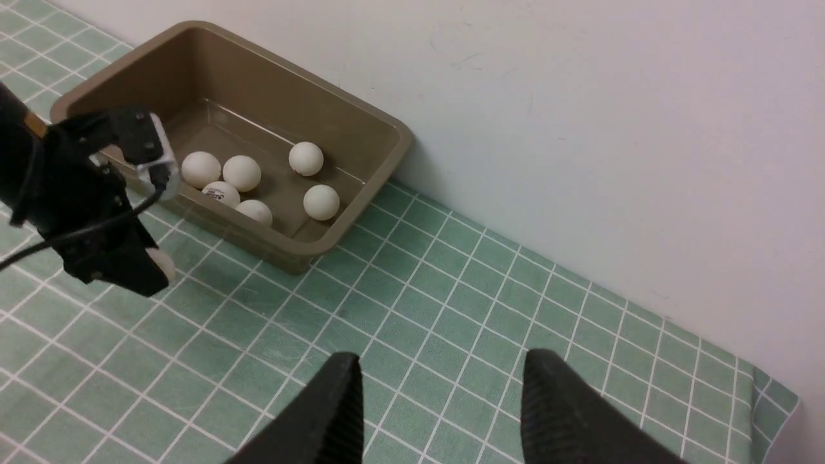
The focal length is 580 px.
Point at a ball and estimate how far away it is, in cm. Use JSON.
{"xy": [322, 202], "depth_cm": 63.0}
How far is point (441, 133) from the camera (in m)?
0.659
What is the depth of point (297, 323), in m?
0.584
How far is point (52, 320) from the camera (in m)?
0.523
